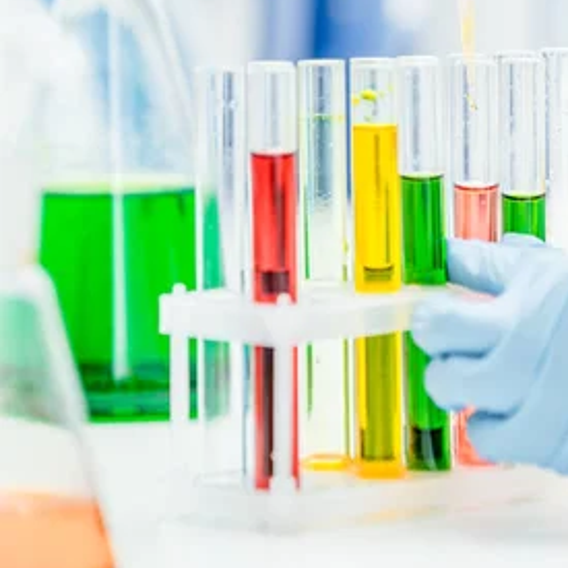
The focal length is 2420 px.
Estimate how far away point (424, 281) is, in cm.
83.0
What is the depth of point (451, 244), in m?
0.83
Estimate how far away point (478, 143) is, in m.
0.85
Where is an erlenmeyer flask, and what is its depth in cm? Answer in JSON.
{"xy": [116, 153], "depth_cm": 89.1}
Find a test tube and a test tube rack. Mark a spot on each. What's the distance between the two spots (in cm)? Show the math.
Test tube: pixel (273, 253), depth ≈ 80.9 cm
Test tube rack: pixel (339, 488), depth ≈ 80.5 cm
Gap across the image ≈ 8.1 cm
Depth gap = 80.9 − 80.5 = 0.4 cm
Total distance = √(gap across the image² + depth gap²) = √(8.1² + 0.4²) = 8.1 cm
